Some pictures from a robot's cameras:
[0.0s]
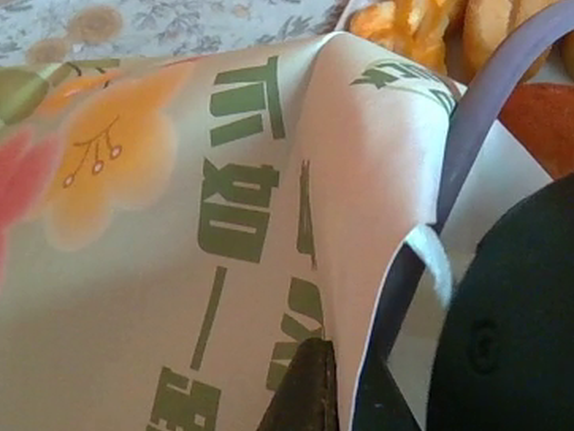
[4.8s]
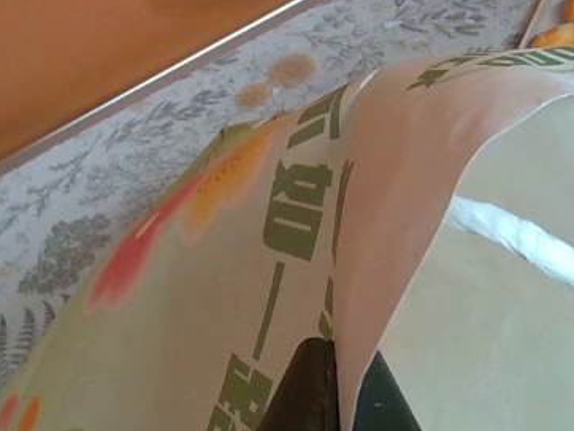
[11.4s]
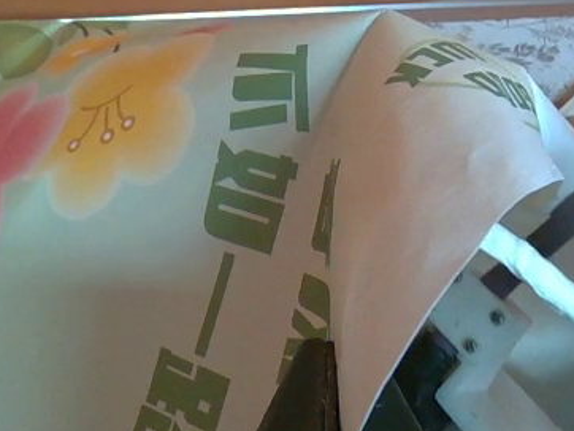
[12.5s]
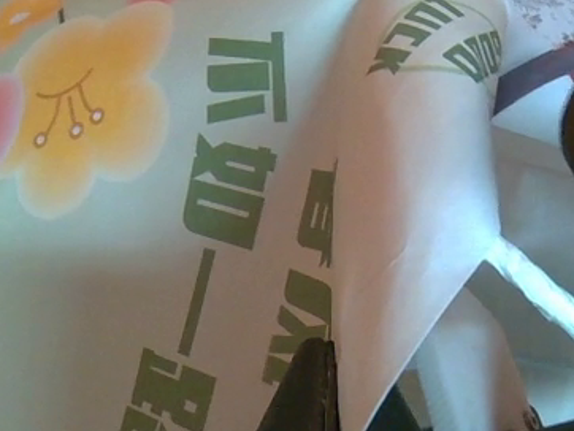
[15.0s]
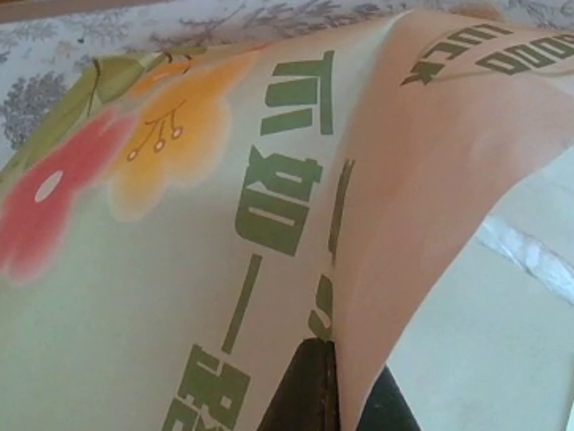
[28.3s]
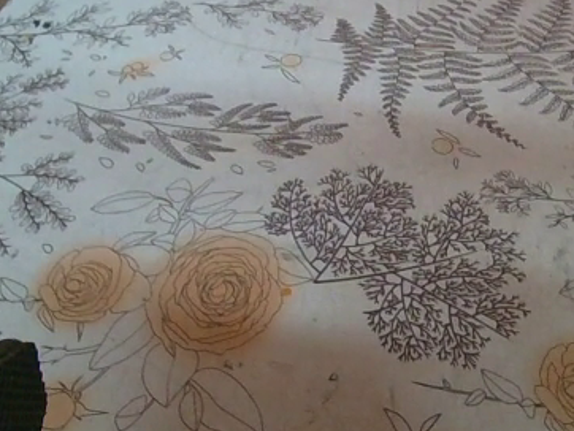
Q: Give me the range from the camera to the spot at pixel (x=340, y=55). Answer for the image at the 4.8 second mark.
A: 0.497 metres
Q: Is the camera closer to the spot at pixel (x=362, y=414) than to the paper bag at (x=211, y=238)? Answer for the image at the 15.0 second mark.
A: Yes
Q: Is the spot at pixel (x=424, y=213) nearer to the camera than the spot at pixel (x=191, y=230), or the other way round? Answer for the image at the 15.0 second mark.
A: The spot at pixel (x=424, y=213)
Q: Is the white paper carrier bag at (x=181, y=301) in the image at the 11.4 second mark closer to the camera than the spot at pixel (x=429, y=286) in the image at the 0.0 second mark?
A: No
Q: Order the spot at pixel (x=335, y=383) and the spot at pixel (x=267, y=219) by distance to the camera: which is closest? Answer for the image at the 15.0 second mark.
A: The spot at pixel (x=335, y=383)
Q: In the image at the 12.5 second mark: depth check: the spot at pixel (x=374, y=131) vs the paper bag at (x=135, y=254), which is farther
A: The paper bag at (x=135, y=254)
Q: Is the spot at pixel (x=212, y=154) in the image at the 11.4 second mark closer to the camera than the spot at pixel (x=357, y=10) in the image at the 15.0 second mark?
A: Yes
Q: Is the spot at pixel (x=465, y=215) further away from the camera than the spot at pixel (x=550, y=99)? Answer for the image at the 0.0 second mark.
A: No
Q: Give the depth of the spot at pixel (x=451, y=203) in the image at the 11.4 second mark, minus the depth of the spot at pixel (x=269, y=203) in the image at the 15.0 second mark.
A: -0.058 metres
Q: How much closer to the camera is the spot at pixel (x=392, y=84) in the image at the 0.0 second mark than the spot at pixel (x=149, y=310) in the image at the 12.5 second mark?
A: 0.052 metres
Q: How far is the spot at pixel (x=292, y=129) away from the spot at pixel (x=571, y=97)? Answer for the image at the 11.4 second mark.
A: 0.417 metres
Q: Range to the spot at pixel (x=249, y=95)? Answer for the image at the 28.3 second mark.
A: 0.237 metres
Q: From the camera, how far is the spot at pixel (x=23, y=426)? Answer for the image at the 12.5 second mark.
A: 0.184 metres
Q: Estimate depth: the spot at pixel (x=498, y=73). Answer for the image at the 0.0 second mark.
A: 0.116 metres
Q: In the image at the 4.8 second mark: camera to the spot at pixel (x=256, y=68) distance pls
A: 0.513 metres
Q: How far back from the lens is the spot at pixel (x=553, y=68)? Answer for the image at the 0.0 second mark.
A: 0.419 metres
